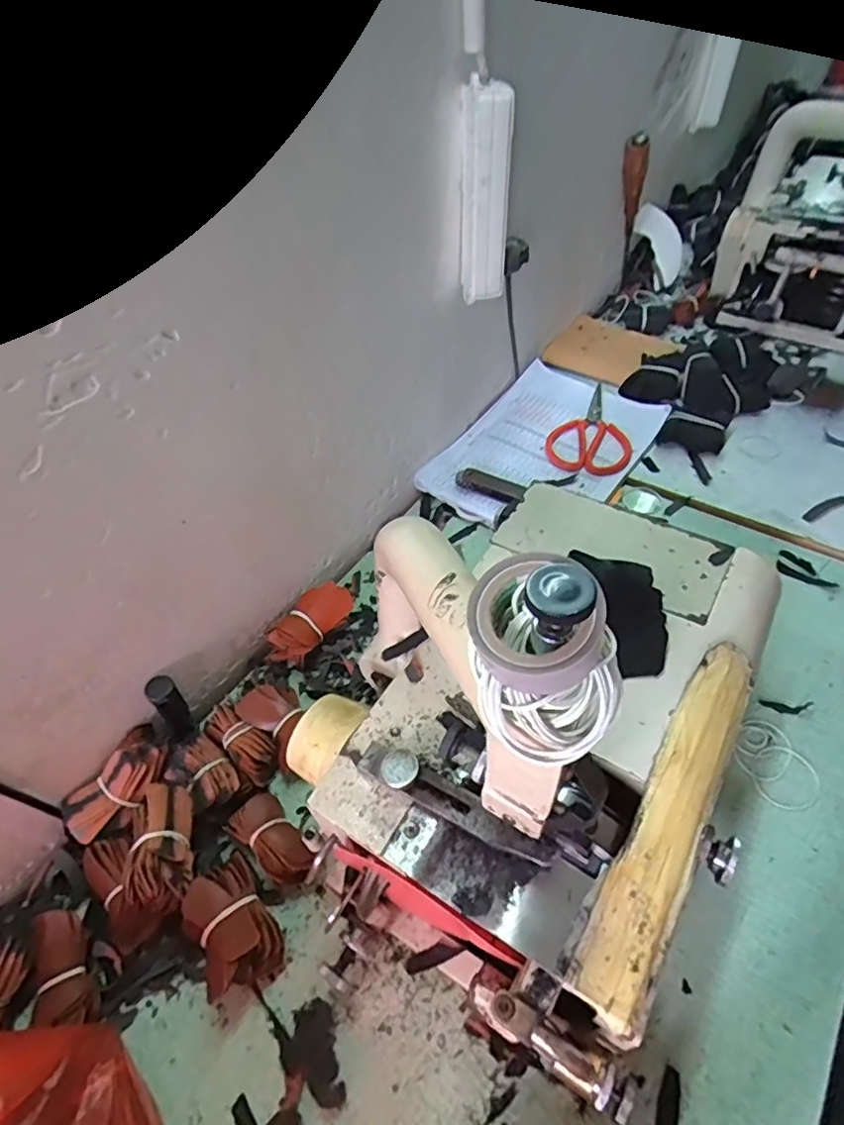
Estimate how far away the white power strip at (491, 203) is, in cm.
54.5
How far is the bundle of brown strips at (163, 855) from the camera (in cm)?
45.5
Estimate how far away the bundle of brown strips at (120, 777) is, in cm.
49.2
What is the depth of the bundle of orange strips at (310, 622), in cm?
60.2
